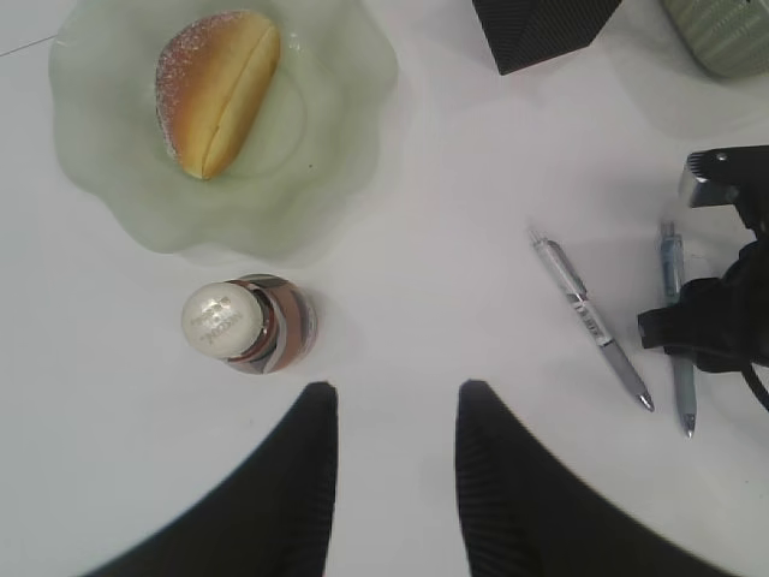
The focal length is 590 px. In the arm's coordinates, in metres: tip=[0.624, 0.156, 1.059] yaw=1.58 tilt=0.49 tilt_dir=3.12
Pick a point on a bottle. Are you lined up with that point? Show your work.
Bottle: pixel (255, 321)
Spot straight below the gripper: (382, 364)
Offset right in the image ≈ -0.057 m
Offset up in the image ≈ 0.024 m
Image right, in the arm's axes = (cos(yaw), sin(yaw)) = (cos(1.58), sin(1.58)) = (-0.009, 1.000)
Image up, in the arm's axes = (-sin(yaw), cos(yaw)) = (-1.000, -0.009)
Move = offset right × image right + offset up × image up = -0.057 × (-0.009, 1.000) + 0.024 × (-1.000, -0.009) = (-0.023, -0.057) m
Goal = tip + move = (0.624, 0.156) + (-0.023, -0.057) = (0.601, 0.099) m
Length of the move = √((-0.023)² + (-0.057)²) = 0.061 m
Lined up (within 0.02 m)? 0.061 ≥ 0.02, so no
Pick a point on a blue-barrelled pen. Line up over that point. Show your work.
Blue-barrelled pen: pixel (671, 247)
Spot straight below the gripper: (382, 364)
Offset right in the image ≈ 0.201 m
Offset up in the image ≈ 0.083 m
Image right, in the arm's axes = (cos(yaw), sin(yaw)) = (cos(1.58), sin(1.58)) = (-0.009, 1.000)
Image up, in the arm's axes = (-sin(yaw), cos(yaw)) = (-1.000, -0.009)
Move = offset right × image right + offset up × image up = 0.201 × (-0.009, 1.000) + 0.083 × (-1.000, -0.009) = (-0.085, 0.200) m
Goal = tip + move = (0.624, 0.156) + (-0.085, 0.200) = (0.539, 0.356) m
Length of the move = √((-0.085)² + 0.200²) = 0.217 m
Lined up to begin with (within 0.02 m)? 0.217 ≥ 0.02, so no
